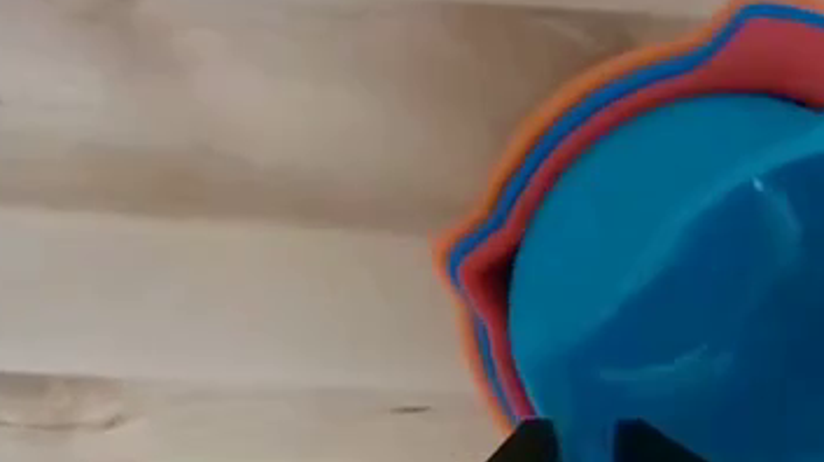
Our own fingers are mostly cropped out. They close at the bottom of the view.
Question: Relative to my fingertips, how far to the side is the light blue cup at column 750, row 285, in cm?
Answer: 3.0 centimetres to the right

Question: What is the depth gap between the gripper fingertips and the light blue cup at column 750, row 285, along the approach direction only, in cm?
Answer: 3.3 centimetres

